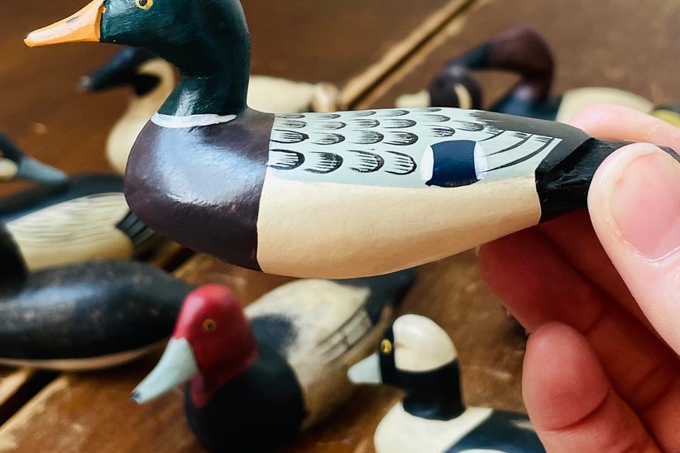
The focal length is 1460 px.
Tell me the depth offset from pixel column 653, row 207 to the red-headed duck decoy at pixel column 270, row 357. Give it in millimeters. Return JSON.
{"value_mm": 91}

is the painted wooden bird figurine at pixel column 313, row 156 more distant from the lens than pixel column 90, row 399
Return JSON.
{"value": false}

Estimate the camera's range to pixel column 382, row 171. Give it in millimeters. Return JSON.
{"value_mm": 236}

